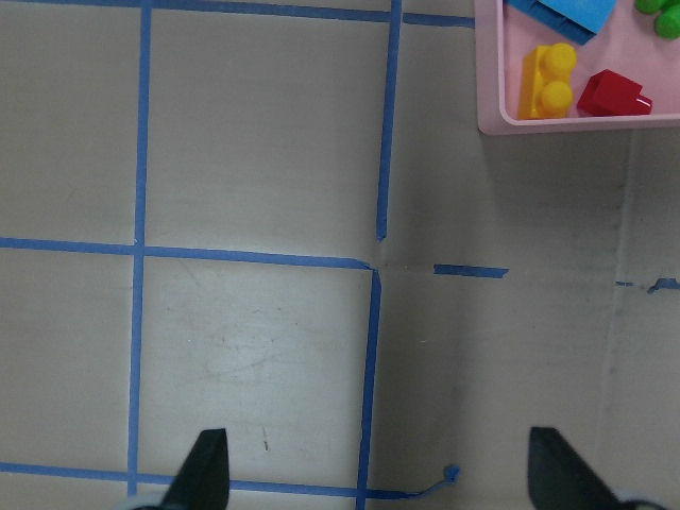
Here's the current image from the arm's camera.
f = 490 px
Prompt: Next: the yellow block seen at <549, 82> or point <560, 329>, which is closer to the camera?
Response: The yellow block seen at <549, 82>

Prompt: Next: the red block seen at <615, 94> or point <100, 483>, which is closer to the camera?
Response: The red block seen at <615, 94>

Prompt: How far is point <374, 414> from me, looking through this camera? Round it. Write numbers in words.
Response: Fifty-one centimetres

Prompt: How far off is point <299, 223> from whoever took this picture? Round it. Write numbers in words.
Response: Forty-nine centimetres

